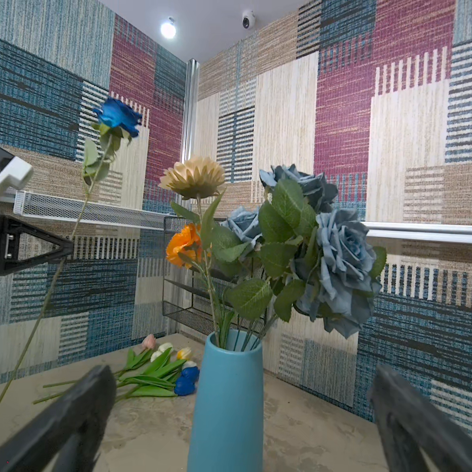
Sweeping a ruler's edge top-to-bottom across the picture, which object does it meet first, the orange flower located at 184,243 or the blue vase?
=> the orange flower
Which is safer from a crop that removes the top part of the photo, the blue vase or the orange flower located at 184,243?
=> the blue vase
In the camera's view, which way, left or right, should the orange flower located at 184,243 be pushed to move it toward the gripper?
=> right
